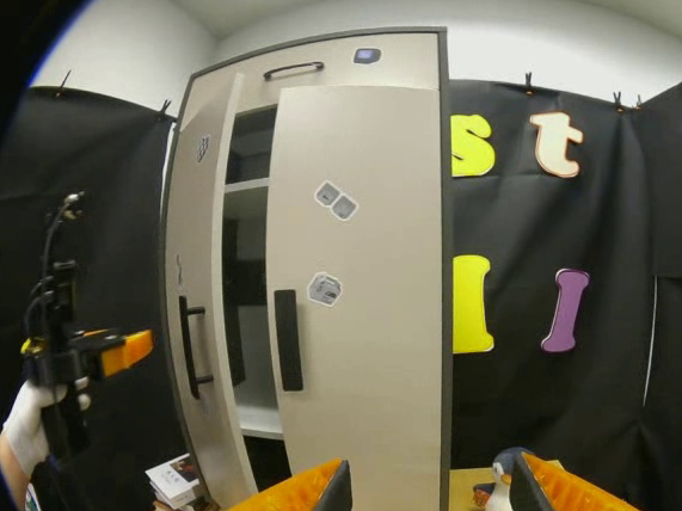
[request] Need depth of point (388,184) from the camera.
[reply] 47.9 cm
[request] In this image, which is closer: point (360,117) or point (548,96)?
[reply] point (360,117)
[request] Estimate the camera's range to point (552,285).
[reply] 89.5 cm
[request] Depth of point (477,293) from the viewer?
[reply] 92.8 cm
